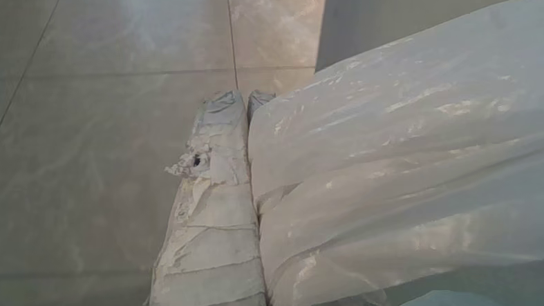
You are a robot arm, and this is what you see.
Prompt: I wonder if pixel (302, 5) is further away from the camera than pixel (278, 70). Answer in JSON.
Response: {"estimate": true}

Prompt: I wonder if pixel (121, 173) is further away from the camera than pixel (117, 66). Answer in JSON.
Response: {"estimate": false}

Prompt: How far does pixel (72, 144) lie from the point of view of this shot? Report lengths in inches. Answer in JSON.
Response: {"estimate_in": 40.6}

Prompt: What is the distance between pixel (117, 66) and pixel (278, 70), measured point to point? Report lengths in inches. Answer in JSON.
Response: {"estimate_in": 18.6}

Prompt: For this image, determine the depth of pixel (162, 155). Report lengths in inches. Answer in JSON.
Response: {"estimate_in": 40.4}

Prompt: What's the range from the camera to pixel (22, 94)? Report lengths in inches. Answer in JSON.
Response: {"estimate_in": 45.0}

